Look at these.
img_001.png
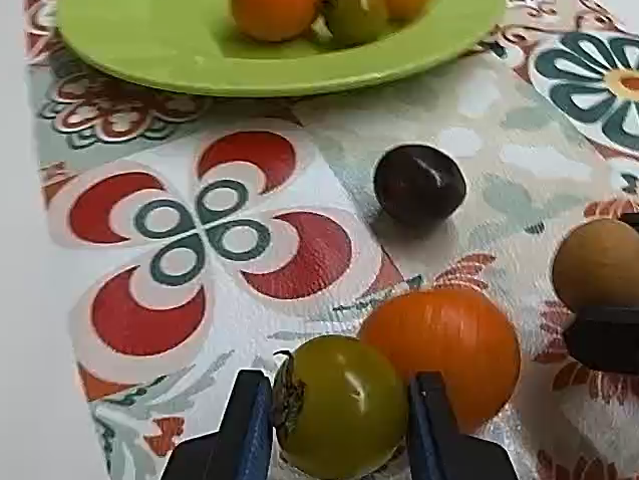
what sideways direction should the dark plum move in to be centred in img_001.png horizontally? Left.
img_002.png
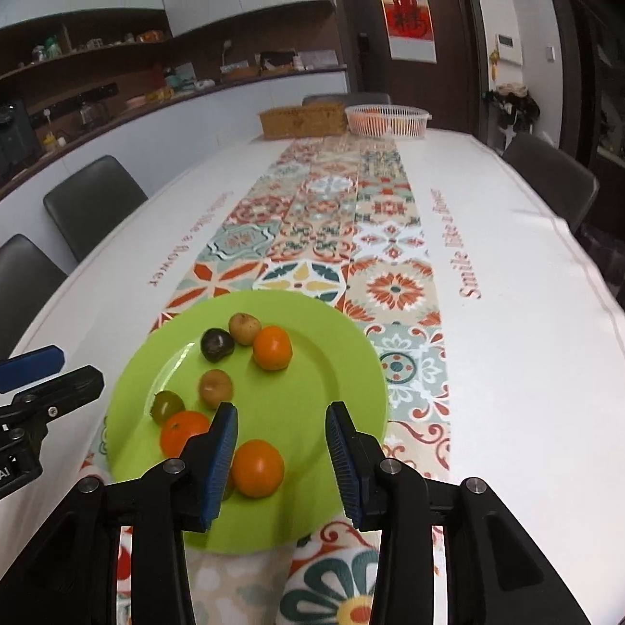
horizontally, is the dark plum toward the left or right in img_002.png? Left.
